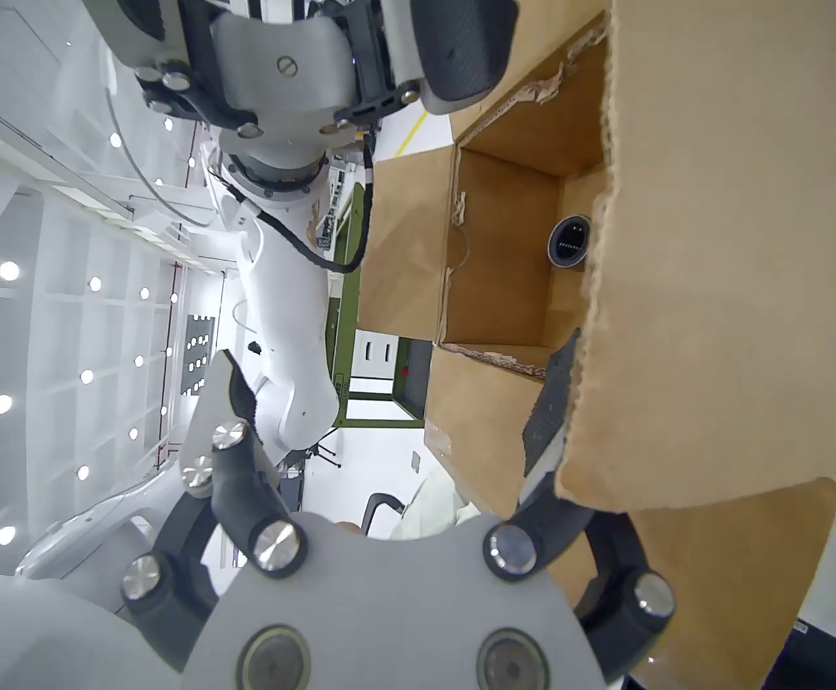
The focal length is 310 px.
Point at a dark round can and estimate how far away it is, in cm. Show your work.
Location: (571, 241)
Edges: (563, 268), (572, 215)
Size in pixels = sqrt((572 - 563)**2 + (268 - 215)**2) = 54 px
Physical size ~ 5.0 cm
Depth = focal length * physical size / size in pixels = 310 * 5.0 / 54 = 28.7 cm
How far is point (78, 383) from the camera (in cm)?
414.3
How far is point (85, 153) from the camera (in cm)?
389.5
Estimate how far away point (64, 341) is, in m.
3.928
